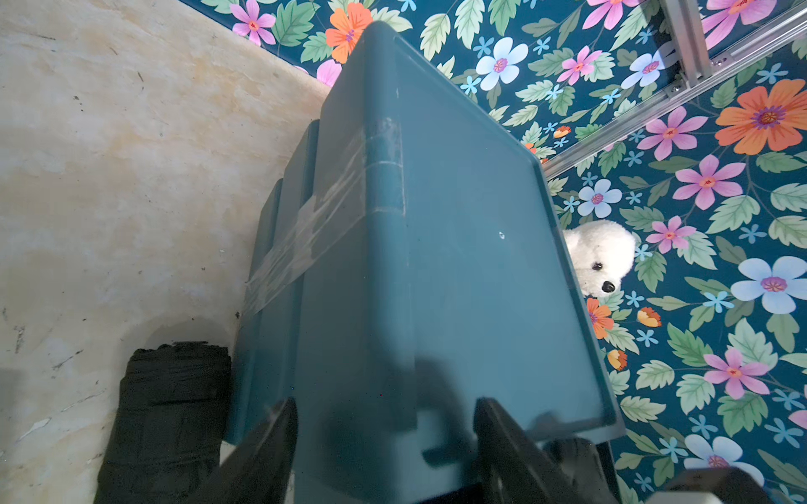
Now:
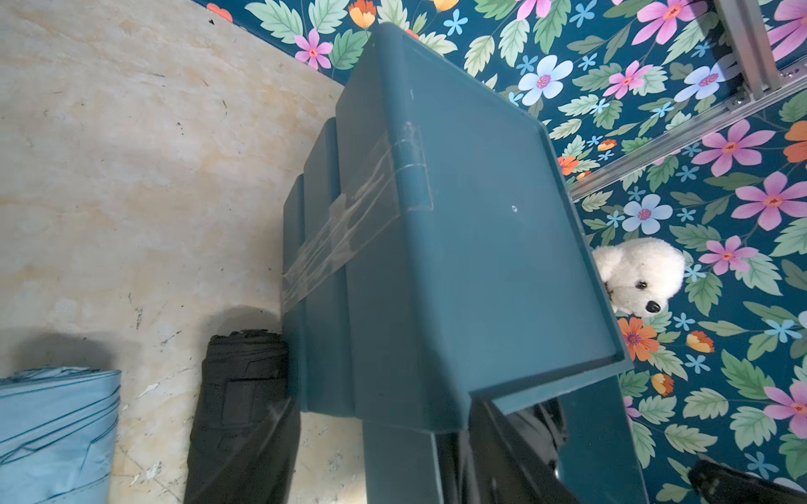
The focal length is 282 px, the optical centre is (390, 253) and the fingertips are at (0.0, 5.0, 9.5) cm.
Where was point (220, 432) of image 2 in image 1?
[135, 470]
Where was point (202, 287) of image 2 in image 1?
[113, 295]
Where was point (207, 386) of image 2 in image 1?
[123, 412]
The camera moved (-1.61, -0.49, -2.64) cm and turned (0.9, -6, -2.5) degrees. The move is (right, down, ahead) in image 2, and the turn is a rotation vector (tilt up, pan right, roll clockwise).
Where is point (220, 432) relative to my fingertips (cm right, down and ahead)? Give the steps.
Same point in image 1: (135, 470)
Lens distortion: small
Corrected for the turn = (135, 470) rotated by (-0.9, 6, 2.5) degrees = (173, 449)
Parallax in x = 173 - 220 = -47 px
Pixels from centre = 173 - 390 = -217 px
Depth = (focal length * move right - pixels from centre * move ahead) / parallax = (282 * (-1.61) - (-217) * (-2.64)) / (-47) = (-454.02 - 572.88) / (-47) = -1026.9 / (-47) = 21.8 cm
Right of the camera ~ -13.2 cm
Down from the camera ~ 13.0 cm
Offset = (right, down, depth) - fingertips = (-13.2, 13.0, 21.8) - (0.0, 5.0, 9.5) = (-13.2, 8.0, 12.3) cm
Between the fingers? no
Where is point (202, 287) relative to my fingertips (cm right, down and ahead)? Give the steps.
Same point in image 1: (113, 295)
Lens distortion: small
Corrected for the turn = (113, 295) rotated by (-0.9, 6, 2.5) degrees = (164, 285)
Parallax in x = 164 - 202 = -38 px
Pixels from centre = 164 - 390 = -226 px
Depth = (focal length * move right - pixels from centre * move ahead) / parallax = (282 * (-1.61) - (-226) * (-2.64)) / (-38) = (-454.02 - 596.64) / (-38) = -1050.66 / (-38) = 27.6 cm
Right of the camera ~ -18.4 cm
Down from the camera ~ 3.1 cm
Offset = (right, down, depth) - fingertips = (-18.4, 3.1, 27.6) - (0.0, 5.0, 9.5) = (-18.4, -1.9, 18.1) cm
Between the fingers? no
